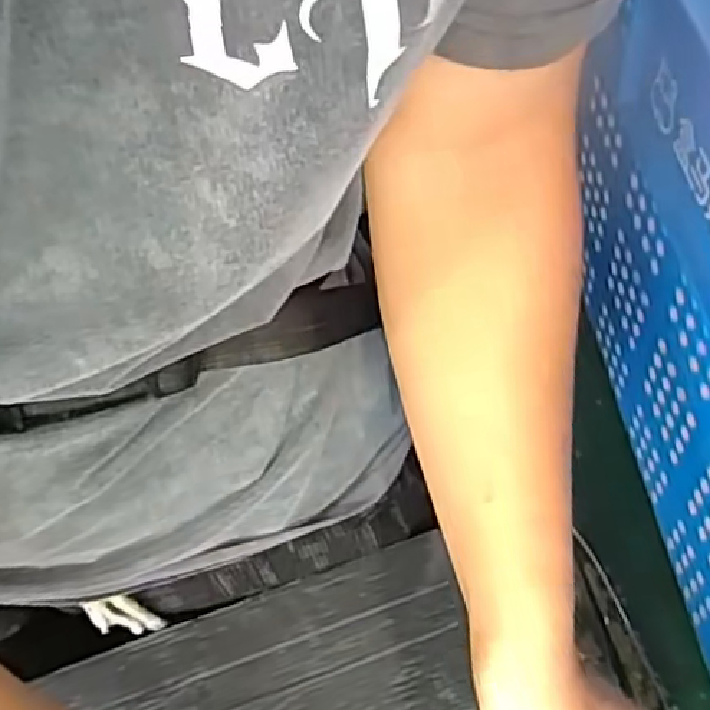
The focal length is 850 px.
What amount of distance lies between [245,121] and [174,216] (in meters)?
0.042

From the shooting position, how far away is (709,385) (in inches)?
14.71

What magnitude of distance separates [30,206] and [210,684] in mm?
329

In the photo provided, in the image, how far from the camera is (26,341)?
0.890 feet

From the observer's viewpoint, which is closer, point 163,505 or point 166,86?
point 166,86

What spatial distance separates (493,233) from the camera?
0.328 m

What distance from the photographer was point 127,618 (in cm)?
47.2

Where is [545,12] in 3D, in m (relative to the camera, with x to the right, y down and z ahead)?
(0.059, -0.105, 0.260)

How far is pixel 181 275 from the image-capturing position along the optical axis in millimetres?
254

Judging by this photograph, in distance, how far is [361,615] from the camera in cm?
50.3

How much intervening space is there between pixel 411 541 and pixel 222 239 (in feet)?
1.068

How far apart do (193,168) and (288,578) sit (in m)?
0.330

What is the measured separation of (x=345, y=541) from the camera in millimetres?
493

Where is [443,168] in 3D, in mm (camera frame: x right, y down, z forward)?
(35, -71, 325)

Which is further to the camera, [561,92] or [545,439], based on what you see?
[545,439]

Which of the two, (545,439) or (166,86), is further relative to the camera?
(545,439)

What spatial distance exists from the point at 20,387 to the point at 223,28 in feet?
0.429

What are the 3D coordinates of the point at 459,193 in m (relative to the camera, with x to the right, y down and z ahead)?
(0.041, -0.062, 0.327)

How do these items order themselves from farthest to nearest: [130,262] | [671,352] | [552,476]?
[671,352]
[552,476]
[130,262]

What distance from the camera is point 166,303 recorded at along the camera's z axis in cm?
25.9

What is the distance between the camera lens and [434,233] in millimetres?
334

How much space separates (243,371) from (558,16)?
187 millimetres

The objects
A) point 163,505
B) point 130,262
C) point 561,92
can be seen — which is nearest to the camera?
point 130,262
